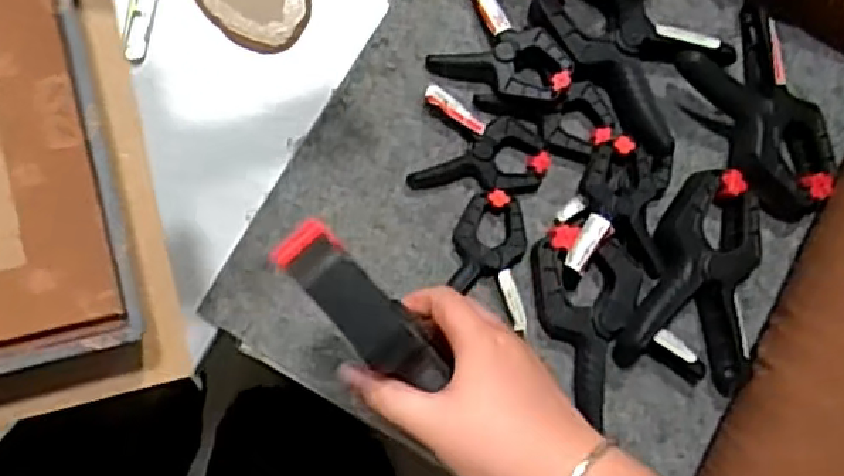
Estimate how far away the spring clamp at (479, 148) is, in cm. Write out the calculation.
Opposite edges: (407, 176), (544, 176)
Real size ~ 10.8 cm
Size in pixels = 544 - 407 = 137 px
Focal length ~ 850 px
Depth = focal length * real size / size in pixels = 850 * 10.8 / 137 = 67.0 cm
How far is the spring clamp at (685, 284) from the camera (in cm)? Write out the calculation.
Opposite edges: (735, 170), (622, 367)
Real size ~ 18.3 cm
Size in pixels = sqrt((735 - 622)**2 + (367 - 170)**2) = 227 px
Depth = focal length * real size / size in pixels = 850 * 18.3 / 227 = 68.5 cm
